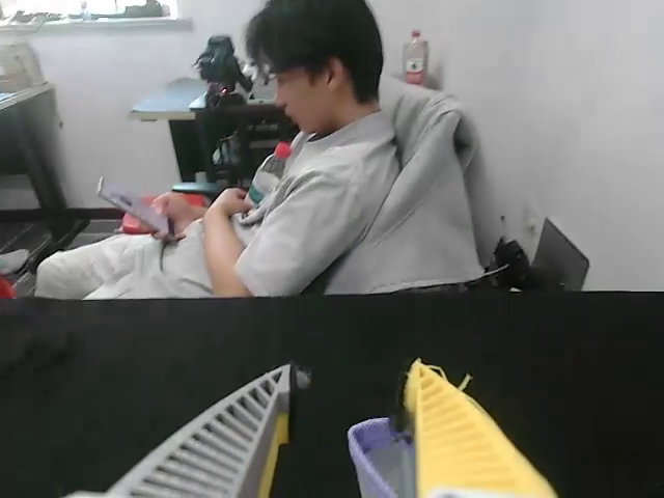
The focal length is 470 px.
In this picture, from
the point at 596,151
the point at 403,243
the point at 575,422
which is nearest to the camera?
the point at 575,422

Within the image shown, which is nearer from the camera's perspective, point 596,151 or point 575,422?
point 575,422

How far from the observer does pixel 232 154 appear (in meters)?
1.415

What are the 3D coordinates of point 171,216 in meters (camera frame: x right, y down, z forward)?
(-0.326, -0.064, 1.031)

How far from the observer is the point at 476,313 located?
0.599 meters

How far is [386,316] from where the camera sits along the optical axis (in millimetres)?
599

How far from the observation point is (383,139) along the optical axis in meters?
0.796

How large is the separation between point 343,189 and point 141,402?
414 mm

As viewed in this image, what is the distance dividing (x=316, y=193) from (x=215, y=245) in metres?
0.257

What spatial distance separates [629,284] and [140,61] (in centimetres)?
218.6

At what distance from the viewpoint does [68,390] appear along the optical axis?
1.694 feet

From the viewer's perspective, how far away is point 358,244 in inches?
30.31

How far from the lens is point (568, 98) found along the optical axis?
4.203 ft

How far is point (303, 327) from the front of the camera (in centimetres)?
58.8

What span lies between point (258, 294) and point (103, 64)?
2.016 m

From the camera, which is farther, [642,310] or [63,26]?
[63,26]

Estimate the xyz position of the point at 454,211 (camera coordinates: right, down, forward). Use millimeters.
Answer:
(221, -57, 776)

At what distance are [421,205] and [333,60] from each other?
0.279 metres

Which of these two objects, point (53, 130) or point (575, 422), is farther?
point (53, 130)

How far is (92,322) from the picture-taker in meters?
0.614

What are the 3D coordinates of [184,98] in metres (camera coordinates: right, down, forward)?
(-0.550, -0.594, 1.903)

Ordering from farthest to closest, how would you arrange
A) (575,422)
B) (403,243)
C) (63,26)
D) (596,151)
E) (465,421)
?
(63,26) → (596,151) → (403,243) → (575,422) → (465,421)

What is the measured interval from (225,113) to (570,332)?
1069mm
